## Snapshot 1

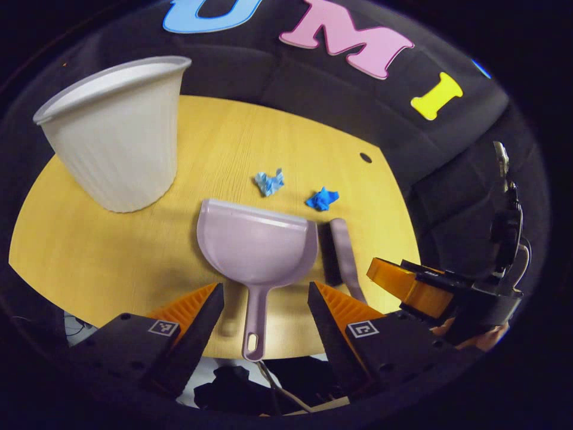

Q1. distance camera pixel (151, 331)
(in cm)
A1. It's roughly 5.2 cm from the lens.

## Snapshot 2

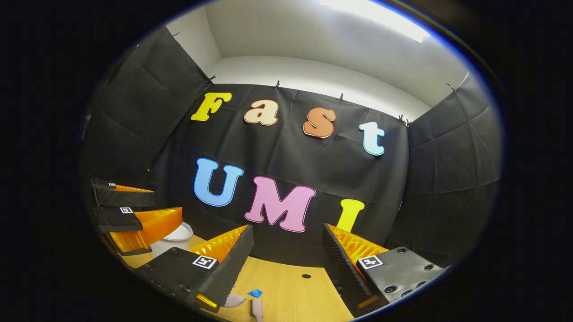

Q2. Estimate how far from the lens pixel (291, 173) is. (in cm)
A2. It's about 69.6 cm away.

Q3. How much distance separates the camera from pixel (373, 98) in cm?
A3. 129.3 cm, roughly.

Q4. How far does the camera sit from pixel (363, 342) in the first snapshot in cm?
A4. Estimated at 5.8 cm.

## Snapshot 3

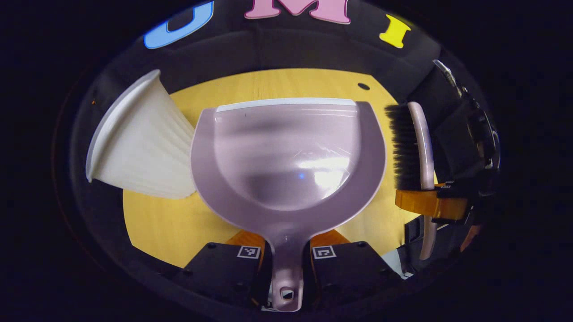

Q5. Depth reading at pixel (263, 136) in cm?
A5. Approximately 15.7 cm.

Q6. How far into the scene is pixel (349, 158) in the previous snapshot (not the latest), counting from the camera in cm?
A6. That's 67.4 cm.

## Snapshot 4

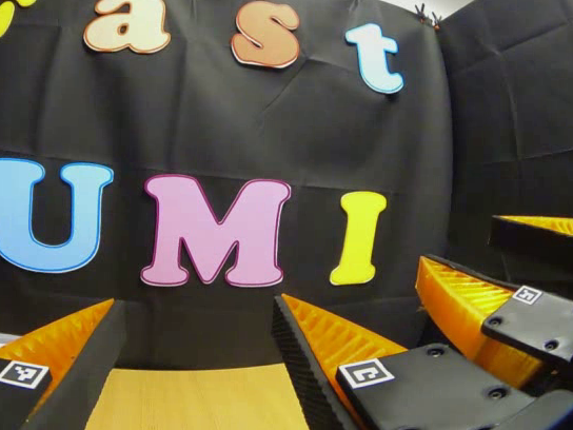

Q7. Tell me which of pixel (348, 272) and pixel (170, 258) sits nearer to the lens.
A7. Pixel (170, 258) is closer.

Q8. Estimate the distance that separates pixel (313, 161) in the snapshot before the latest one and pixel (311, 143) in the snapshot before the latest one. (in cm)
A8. 2.2 cm

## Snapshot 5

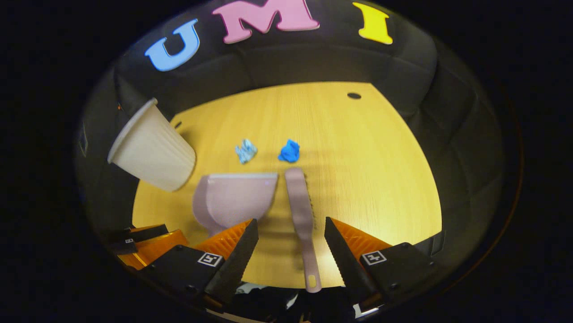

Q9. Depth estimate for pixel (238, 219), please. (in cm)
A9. Around 28.4 cm.

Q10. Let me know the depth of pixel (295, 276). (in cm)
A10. Depth: 21.3 cm.

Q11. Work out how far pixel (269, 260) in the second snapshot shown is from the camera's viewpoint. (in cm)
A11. Depth: 68.7 cm.

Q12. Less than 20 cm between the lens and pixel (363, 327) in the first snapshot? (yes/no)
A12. Yes

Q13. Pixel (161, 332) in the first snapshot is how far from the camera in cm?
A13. Its depth is about 5.4 cm.

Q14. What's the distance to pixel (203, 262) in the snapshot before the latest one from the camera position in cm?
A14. 62.7 cm.

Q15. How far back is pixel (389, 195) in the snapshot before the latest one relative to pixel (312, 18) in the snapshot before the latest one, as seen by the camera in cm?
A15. It's 13.5 cm farther away.

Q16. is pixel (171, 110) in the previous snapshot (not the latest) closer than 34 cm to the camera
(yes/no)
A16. No

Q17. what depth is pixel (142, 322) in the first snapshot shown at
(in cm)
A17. It's roughly 5.6 cm from the lens.

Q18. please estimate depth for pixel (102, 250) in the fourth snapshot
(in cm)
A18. Close to 55.8 cm.

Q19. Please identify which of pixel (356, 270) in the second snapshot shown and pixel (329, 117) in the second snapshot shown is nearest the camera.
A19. Pixel (356, 270) in the second snapshot shown is nearer.

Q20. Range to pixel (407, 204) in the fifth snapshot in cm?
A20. Estimated at 22.7 cm.

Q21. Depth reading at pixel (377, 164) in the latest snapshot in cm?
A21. It's 28.2 cm away.

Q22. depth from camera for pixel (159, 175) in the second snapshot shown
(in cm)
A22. 63.7 cm or so.

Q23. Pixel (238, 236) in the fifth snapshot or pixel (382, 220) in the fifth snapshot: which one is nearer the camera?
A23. Closer: pixel (238, 236) in the fifth snapshot

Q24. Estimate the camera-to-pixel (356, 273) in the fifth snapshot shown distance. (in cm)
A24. About 6.2 cm.

